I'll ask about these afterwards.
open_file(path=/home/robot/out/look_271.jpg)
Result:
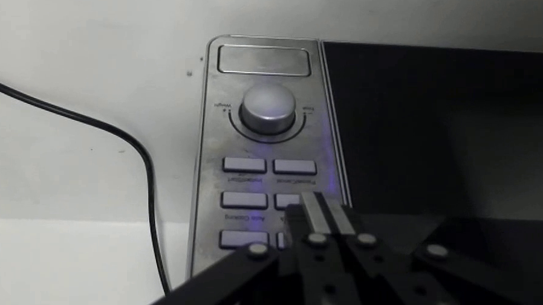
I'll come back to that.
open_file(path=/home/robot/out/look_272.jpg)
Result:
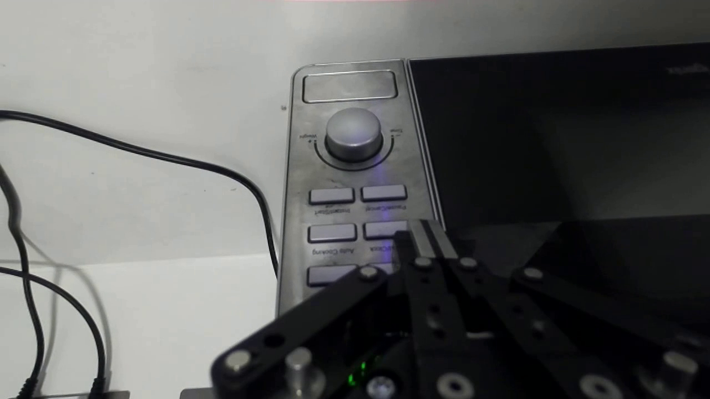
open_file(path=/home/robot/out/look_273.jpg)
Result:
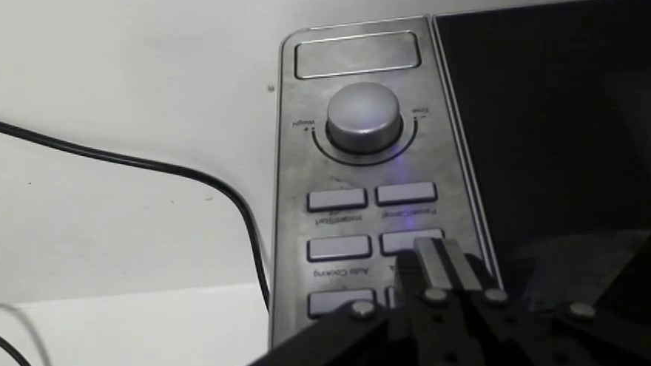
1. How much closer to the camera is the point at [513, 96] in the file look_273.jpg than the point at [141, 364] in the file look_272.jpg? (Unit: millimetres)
229mm.
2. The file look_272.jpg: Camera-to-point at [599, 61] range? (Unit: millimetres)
250mm.
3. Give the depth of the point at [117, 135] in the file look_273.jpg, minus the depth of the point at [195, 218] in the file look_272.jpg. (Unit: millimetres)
-92mm.
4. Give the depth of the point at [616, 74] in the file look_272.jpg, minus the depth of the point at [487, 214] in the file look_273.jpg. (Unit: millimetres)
56mm.
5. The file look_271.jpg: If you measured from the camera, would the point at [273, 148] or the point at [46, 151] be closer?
The point at [273, 148].
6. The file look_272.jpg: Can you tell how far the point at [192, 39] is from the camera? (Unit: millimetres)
255mm.
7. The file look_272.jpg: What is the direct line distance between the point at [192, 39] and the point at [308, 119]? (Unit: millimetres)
103mm.
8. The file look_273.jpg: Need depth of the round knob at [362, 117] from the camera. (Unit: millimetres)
208mm.
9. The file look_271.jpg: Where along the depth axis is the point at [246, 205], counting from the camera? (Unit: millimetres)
204mm.
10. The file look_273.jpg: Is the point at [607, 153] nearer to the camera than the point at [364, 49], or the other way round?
The point at [607, 153].
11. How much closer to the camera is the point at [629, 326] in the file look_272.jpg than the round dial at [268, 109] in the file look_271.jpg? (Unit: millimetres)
139mm.
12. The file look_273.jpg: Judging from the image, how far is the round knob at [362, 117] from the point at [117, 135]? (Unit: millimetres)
206mm.
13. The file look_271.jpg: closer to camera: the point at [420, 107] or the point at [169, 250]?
The point at [420, 107].
